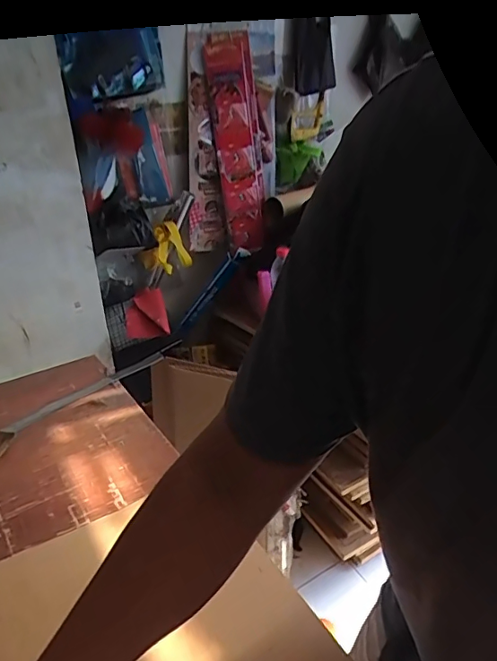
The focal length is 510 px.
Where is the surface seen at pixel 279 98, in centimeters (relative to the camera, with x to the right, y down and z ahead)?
(8.9, -66.5, 145.0)

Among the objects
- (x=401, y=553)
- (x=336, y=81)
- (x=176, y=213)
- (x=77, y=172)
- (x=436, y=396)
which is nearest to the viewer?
(x=436, y=396)

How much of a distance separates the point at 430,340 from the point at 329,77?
1.45 metres

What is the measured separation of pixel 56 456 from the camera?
0.81m

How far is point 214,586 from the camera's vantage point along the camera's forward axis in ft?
1.37

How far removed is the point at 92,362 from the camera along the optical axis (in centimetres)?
107.1

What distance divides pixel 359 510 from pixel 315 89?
47.51 inches

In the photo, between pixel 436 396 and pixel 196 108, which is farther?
pixel 196 108

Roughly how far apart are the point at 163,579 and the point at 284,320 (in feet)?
0.72

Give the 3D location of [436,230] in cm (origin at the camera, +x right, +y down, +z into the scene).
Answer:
(10.7, -5.7, 28.7)

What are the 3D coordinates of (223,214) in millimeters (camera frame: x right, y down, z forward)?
(-72, -337, 1466)

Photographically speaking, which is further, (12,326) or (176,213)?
(176,213)

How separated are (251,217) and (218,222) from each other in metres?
0.11

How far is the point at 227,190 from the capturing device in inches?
55.77

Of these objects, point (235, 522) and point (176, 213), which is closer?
point (235, 522)

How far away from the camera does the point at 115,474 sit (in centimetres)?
77.7

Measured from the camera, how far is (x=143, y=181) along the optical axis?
1326mm

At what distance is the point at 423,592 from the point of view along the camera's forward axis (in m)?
0.35

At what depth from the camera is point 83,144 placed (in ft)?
3.54

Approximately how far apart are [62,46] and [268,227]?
0.69 m

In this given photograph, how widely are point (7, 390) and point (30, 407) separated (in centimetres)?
8.7

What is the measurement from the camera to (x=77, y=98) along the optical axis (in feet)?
3.61

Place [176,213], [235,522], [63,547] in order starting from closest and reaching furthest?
1. [235,522]
2. [63,547]
3. [176,213]
